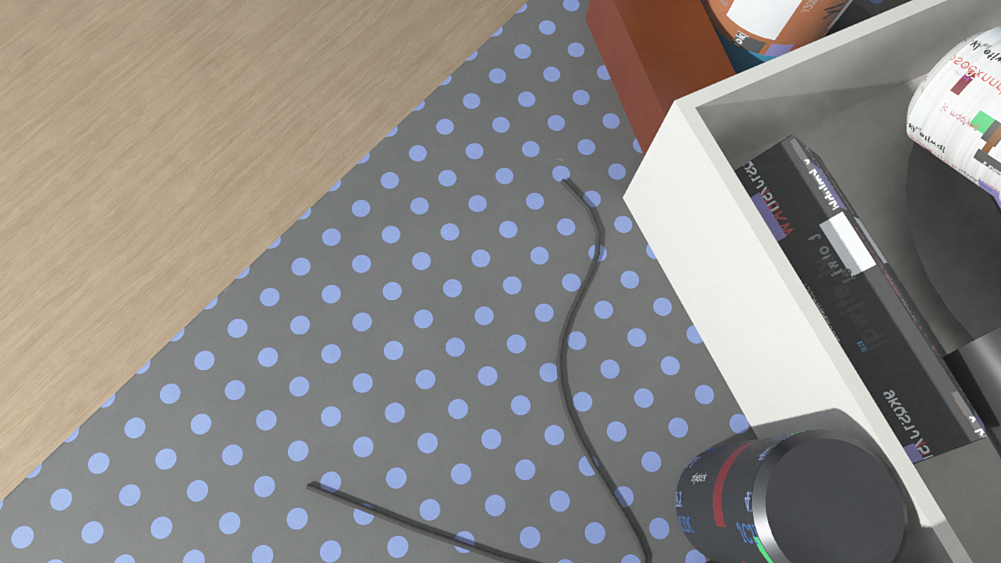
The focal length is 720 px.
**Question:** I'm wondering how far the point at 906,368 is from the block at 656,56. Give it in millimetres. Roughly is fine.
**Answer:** 223 millimeters

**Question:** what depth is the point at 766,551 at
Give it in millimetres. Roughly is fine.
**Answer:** 293 millimeters

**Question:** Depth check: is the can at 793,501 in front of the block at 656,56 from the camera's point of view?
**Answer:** Yes

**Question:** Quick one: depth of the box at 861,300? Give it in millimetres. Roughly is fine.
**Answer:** 354 millimeters

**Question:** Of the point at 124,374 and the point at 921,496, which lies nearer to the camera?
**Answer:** The point at 921,496

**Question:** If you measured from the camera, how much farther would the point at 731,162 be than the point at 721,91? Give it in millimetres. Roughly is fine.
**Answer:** 120 millimeters

